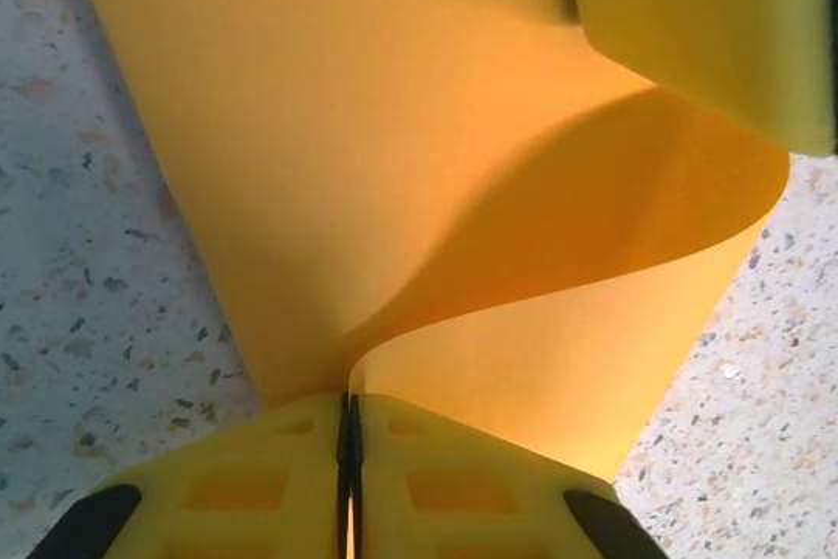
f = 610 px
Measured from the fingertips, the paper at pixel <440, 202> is 4 cm away.
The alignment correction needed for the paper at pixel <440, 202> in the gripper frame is 1 cm right and 3 cm up.
